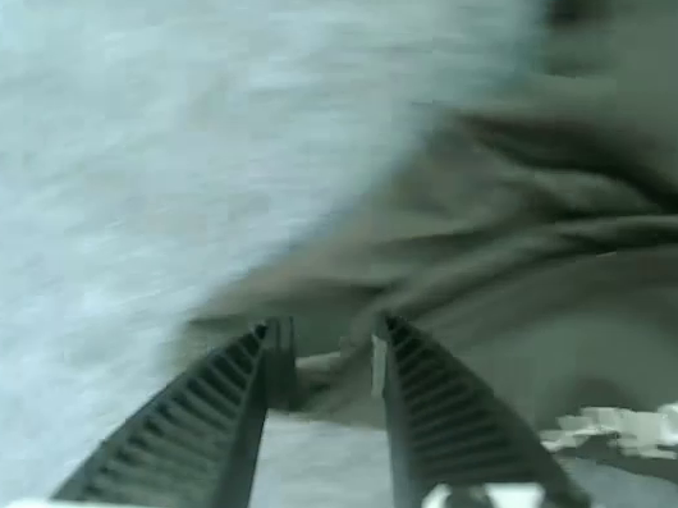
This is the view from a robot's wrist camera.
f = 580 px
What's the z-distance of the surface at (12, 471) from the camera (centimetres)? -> I'd estimate 24cm.
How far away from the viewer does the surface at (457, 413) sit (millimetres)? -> Depth: 97mm.
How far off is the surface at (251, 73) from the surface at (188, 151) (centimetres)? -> Approximately 3cm.
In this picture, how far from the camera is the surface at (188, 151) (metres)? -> I'd say 0.19m.
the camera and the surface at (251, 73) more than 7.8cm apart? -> Yes
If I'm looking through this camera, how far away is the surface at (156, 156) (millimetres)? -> Estimated at 192mm.
